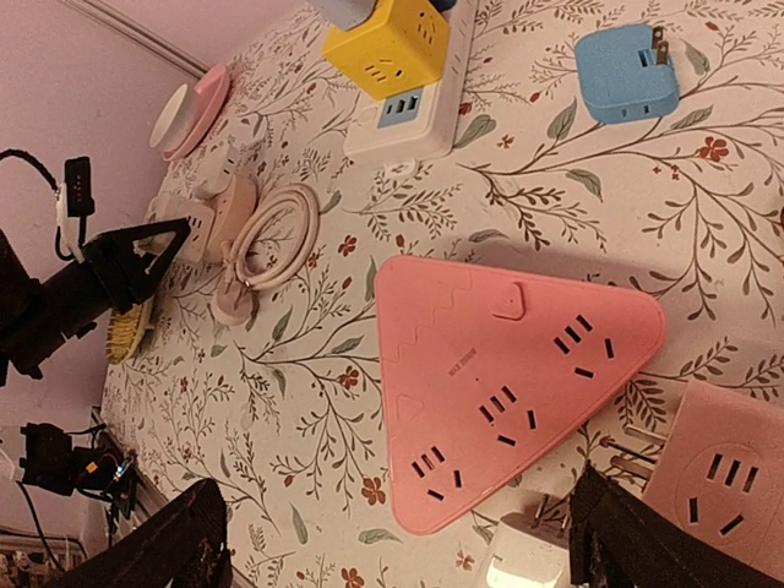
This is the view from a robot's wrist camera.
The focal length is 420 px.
From the wrist camera's view, which side of the plug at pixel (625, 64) faces away from the gripper: left or right?
right
If I drag the yellow cube at pixel (393, 54) straight toward the plug, which way does it move in the image, left or right?
right
